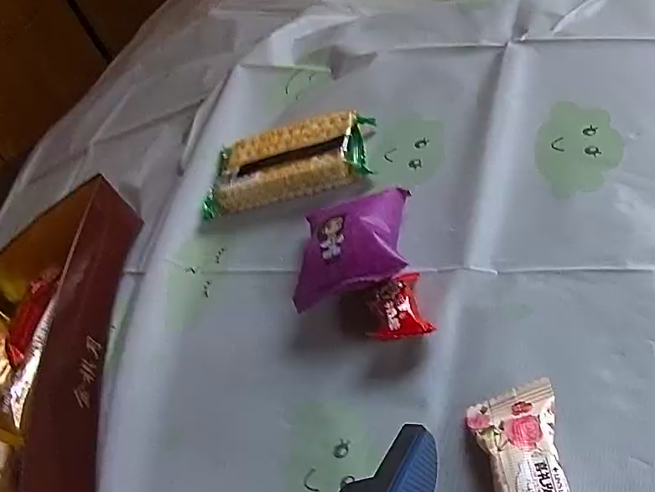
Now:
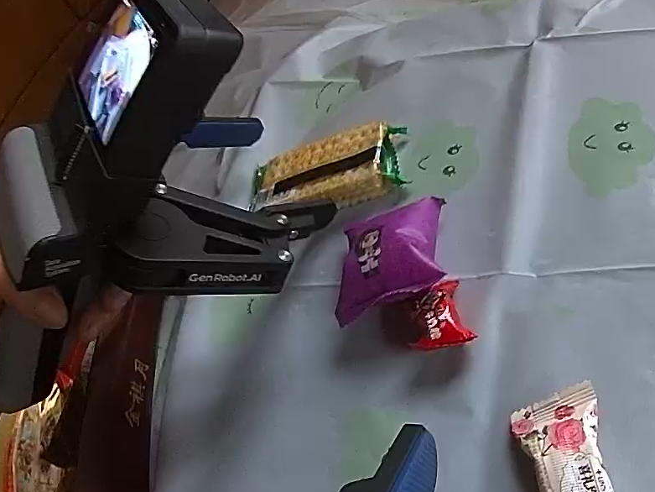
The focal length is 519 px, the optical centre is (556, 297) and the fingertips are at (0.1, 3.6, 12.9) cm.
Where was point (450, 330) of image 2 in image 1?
[409, 321]
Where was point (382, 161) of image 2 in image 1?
[348, 150]
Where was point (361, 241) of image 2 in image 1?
[324, 227]
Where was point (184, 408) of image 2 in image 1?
[134, 390]
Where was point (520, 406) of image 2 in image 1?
[476, 401]
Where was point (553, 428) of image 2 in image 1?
[509, 424]
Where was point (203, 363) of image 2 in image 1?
[155, 345]
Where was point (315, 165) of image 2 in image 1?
[282, 150]
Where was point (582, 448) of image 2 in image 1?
[539, 445]
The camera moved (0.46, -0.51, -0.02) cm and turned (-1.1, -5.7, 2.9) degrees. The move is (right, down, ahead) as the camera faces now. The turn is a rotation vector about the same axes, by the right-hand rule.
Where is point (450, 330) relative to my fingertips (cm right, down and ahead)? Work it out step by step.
In image 1: (409, 321)
Lens distortion: too large to triangulate
Estimated depth ≈ 20.4 cm
Right of the camera = (x − centre x) × depth / focal length = (450 − 556) × 20.4 / 519 = -4.2 cm
Down from the camera = (y − centre y) × depth / focal length = (330 − 297) × 20.4 / 519 = 1.3 cm
Offset = (right, down, depth) − fingertips = (-4.2, 1.3, 20.4) − (0.1, 3.6, 12.9) = (-4.3, -2.3, 7.5) cm
Is that point where the fingertips would close? no
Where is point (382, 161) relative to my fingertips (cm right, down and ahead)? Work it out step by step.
In image 1: (348, 150)
Lens distortion: too large to triangulate
Estimated depth ≈ 25.8 cm
Right of the camera ≈ -9.3 cm
Down from the camera ≈ -7.2 cm
Offset = (right, down, depth) − fingertips = (-9.3, -7.2, 25.8) − (0.1, 3.6, 12.9) = (-9.4, -10.8, 12.9) cm
Is that point where the fingertips would close? no
